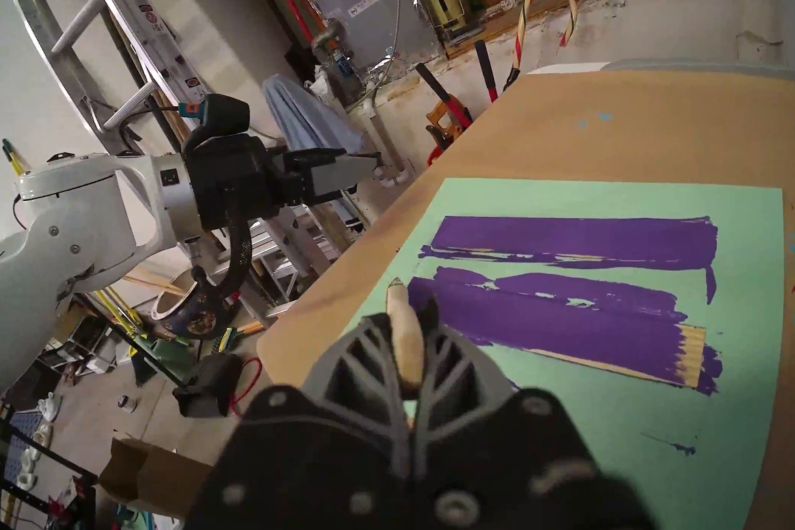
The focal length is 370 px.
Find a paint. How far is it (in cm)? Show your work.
Location: (558, 242)
Endpoints: (445, 218), (713, 260)
Size in the image = sqrt((713 - 445)^2 + (260 - 218)^2) = 271 px
Actual size ≈ 20.5 cm
Depth = focal length * actual size / size in the image = 370 * 20.5 / 271 = 28.0 cm
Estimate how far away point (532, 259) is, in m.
0.263
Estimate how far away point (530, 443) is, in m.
0.063
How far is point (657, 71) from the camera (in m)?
0.346
